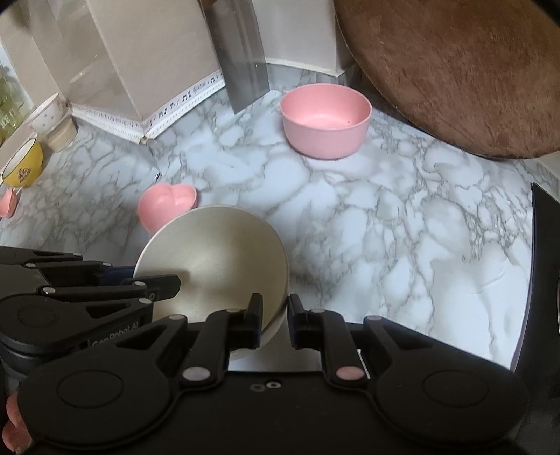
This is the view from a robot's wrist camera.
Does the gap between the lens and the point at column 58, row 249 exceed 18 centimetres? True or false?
True.
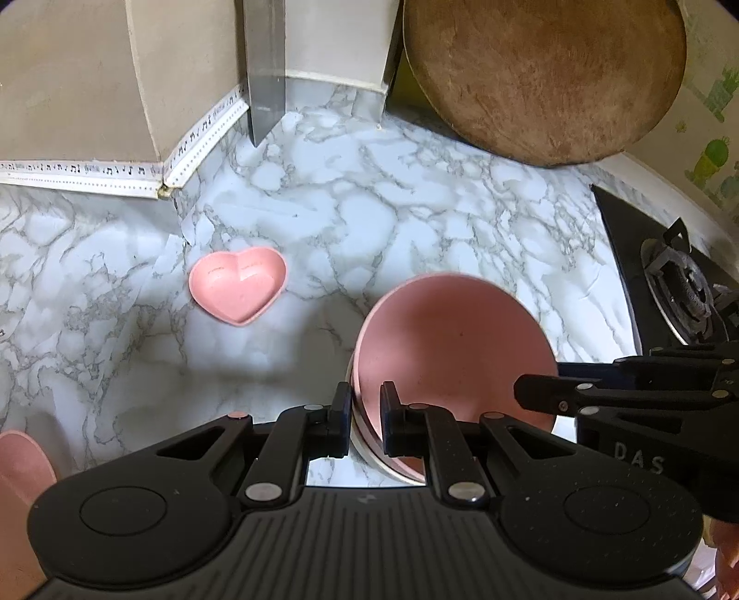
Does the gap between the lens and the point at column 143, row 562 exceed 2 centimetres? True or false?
True.
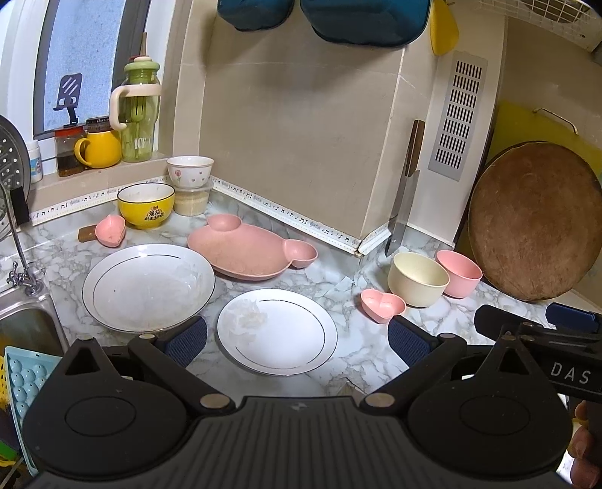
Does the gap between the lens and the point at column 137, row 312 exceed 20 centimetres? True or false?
True.
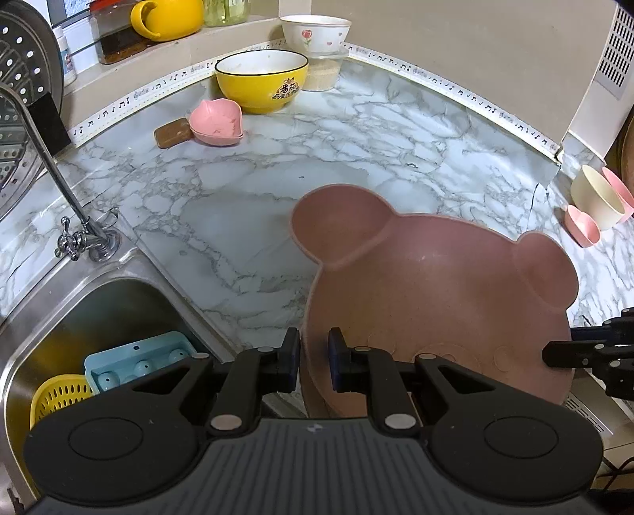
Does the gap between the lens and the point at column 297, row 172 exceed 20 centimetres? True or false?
True.
